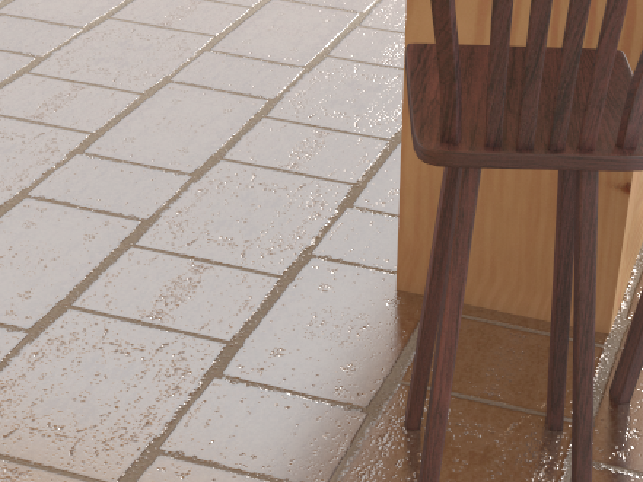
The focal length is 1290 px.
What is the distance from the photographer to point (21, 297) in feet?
10.4

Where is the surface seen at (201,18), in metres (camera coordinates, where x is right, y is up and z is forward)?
(-0.42, 0.79, 4.70)

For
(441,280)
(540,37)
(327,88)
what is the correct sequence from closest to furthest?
1. (540,37)
2. (441,280)
3. (327,88)

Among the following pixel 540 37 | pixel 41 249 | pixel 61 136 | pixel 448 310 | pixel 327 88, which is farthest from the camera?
pixel 327 88

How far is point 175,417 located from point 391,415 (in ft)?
1.49

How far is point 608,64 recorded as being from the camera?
1.86 meters

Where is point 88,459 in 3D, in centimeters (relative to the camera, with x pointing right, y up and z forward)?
(-46, -44, 265)

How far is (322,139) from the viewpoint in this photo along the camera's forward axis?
389 centimetres

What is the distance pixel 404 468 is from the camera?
103 inches

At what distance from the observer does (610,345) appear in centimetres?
297

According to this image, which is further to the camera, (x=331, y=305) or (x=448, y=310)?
(x=331, y=305)

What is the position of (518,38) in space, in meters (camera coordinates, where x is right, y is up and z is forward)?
(0.42, 0.43, 2.74)

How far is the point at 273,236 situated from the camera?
11.2ft

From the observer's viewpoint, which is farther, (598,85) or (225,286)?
(225,286)

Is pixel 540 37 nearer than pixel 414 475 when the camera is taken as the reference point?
Yes

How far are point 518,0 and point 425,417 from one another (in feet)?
2.97

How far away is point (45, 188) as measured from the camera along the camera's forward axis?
3617 millimetres

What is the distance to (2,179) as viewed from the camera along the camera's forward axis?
3.66 meters

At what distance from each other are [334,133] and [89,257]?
940 millimetres

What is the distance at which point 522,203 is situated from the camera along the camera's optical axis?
2.93 m

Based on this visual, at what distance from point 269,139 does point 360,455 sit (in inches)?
57.4

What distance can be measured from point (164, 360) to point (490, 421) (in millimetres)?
746

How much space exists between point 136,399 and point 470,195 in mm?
1054
